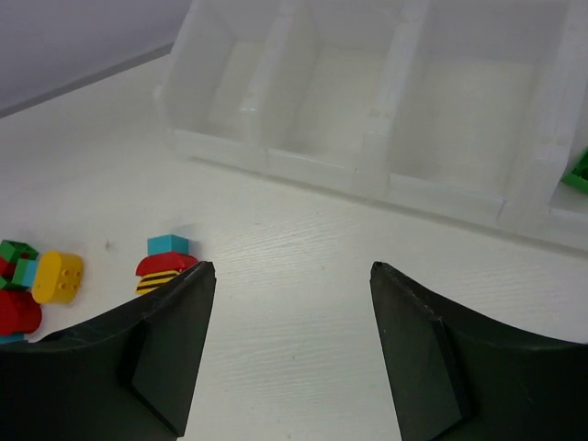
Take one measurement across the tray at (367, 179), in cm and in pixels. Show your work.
Physical size ≈ 36.8 cm
Edge pixels: (165, 125), (578, 125)
Size in pixels = 578 − 165 = 413 px
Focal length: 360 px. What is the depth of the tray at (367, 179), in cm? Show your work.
Depth = focal length × physical size / size in pixels = 360 × 36.8 / 413 = 32.1 cm
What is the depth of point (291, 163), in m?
0.349
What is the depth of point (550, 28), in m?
0.293
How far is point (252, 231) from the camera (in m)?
0.390
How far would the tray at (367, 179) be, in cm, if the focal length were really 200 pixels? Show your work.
Depth = focal length × physical size / size in pixels = 200 × 36.8 / 413 = 17.8 cm
